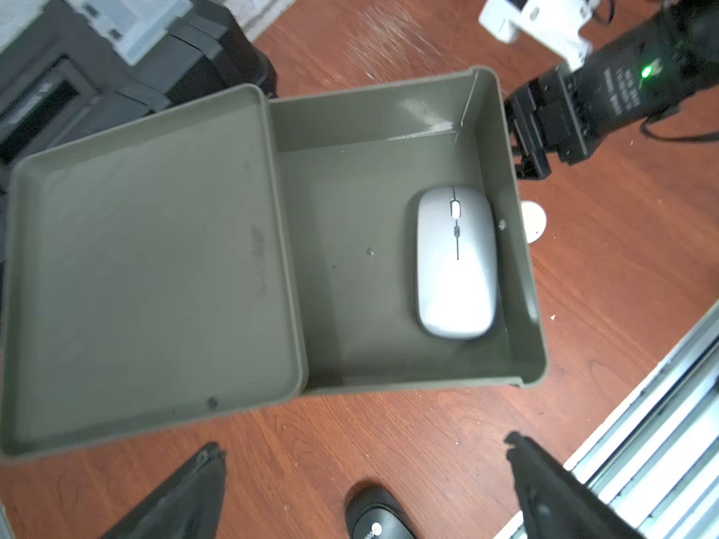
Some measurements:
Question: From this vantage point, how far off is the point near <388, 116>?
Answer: 0.243 m

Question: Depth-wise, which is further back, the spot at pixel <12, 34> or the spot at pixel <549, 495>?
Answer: The spot at pixel <12, 34>

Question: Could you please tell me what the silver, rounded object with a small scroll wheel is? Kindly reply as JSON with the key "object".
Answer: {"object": "computer mouse"}

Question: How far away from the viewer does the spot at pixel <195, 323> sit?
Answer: 0.182 m

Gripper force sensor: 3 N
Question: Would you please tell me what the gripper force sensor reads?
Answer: 3 N

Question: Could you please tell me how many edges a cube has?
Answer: 12 edges

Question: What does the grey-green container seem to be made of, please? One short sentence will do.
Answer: It seems to be made of plastic.

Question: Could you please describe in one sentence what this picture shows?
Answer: An open grey-green box with a silver computer mouse inside sits above a reddish-brown wood-look surface, with a black robotic device at its right edge.

